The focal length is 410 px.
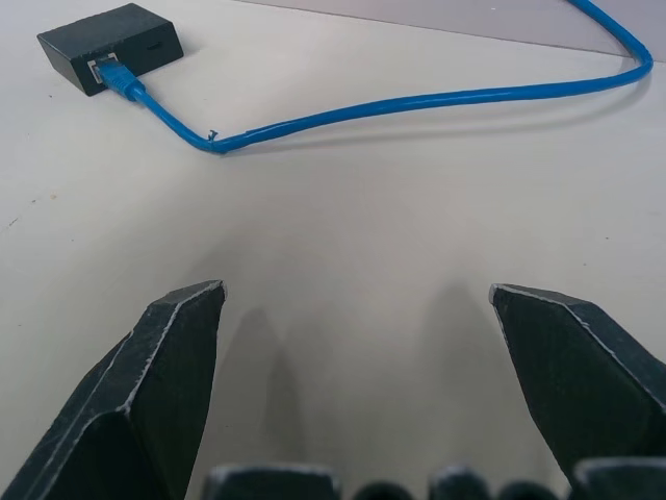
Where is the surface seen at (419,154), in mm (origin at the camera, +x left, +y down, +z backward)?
(-35, -35, -155)

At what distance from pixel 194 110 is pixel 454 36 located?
0.467ft

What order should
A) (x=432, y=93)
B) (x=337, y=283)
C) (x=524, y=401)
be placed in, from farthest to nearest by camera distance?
(x=432, y=93) → (x=337, y=283) → (x=524, y=401)

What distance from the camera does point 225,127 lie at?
0.17 metres

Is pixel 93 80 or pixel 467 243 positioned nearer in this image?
pixel 467 243

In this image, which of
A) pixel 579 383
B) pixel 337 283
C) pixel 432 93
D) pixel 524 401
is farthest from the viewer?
pixel 432 93

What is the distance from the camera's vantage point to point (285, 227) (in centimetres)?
13.6

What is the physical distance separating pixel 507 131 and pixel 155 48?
0.17 metres

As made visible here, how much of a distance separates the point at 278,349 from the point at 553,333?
6.5cm

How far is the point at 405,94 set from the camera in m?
0.18

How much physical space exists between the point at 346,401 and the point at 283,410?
0.01 meters

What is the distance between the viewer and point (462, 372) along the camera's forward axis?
0.10 metres

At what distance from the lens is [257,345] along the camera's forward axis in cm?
10.9

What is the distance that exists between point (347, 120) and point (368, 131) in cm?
1.2

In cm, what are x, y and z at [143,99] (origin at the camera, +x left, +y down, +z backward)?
(8.1, -6.5, -17.9)

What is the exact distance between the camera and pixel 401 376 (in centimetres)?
10.2

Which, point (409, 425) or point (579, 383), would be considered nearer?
point (579, 383)

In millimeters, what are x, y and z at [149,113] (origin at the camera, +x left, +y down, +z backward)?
(80, -61, -183)

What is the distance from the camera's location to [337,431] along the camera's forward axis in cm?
9.4

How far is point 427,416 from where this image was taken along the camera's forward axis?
0.309ft

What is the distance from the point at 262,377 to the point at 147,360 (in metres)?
0.04

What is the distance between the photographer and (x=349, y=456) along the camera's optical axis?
0.297ft

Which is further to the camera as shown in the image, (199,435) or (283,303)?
(283,303)
